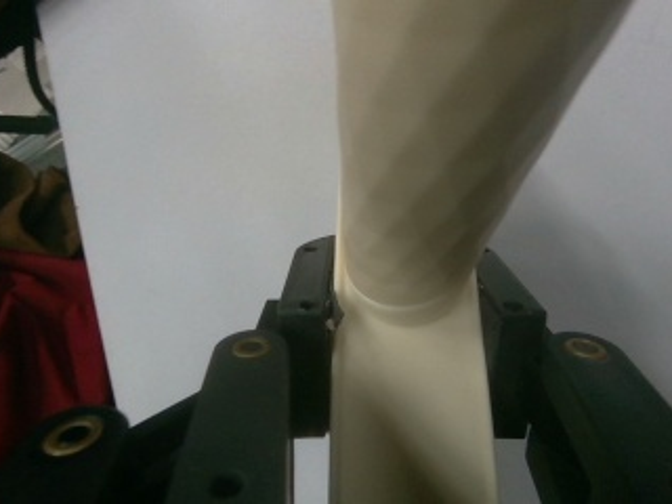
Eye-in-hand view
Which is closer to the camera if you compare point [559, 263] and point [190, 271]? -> Point [559, 263]
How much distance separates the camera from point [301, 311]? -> 8.0 centimeters
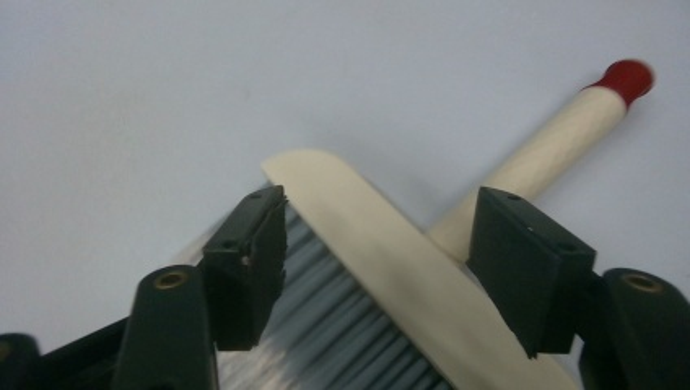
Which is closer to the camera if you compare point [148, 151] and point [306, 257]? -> Point [306, 257]
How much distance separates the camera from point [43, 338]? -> 15.3 centimeters
